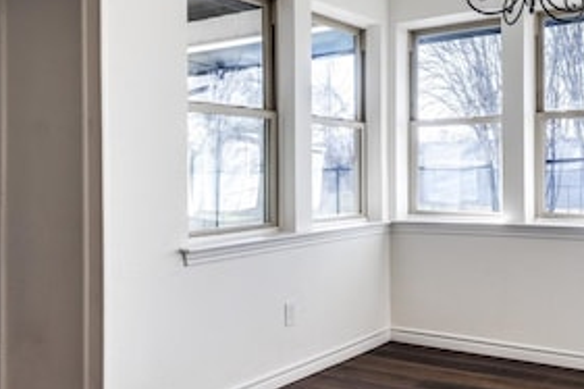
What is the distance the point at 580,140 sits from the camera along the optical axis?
383 cm

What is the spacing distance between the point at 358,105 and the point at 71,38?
6.52 feet

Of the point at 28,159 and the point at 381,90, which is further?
the point at 381,90

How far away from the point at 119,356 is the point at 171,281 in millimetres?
395

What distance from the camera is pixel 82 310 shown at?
307 centimetres

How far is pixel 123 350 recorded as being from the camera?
3.01 meters

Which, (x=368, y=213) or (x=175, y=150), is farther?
(x=368, y=213)

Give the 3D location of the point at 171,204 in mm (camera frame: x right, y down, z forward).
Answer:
(-532, 47, 3193)

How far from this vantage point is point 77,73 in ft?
10.1

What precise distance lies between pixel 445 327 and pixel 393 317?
40 centimetres

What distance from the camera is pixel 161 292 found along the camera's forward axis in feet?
10.4

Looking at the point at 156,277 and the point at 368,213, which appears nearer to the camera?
the point at 156,277

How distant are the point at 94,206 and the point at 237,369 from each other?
116 cm

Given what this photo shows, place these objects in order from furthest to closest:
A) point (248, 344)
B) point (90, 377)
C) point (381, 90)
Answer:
point (381, 90) > point (248, 344) > point (90, 377)

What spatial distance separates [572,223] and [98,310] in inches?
102

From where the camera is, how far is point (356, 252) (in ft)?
14.2

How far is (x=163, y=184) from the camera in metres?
3.16

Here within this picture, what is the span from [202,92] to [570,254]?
7.41 feet

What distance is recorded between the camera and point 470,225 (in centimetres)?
415

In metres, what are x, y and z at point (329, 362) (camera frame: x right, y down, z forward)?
(0.24, 1.02, 4.09)

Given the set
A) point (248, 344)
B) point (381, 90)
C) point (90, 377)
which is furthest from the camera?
point (381, 90)

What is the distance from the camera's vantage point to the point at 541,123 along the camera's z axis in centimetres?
401

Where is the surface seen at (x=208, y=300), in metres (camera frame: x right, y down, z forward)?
(-0.39, 0.51, 3.38)
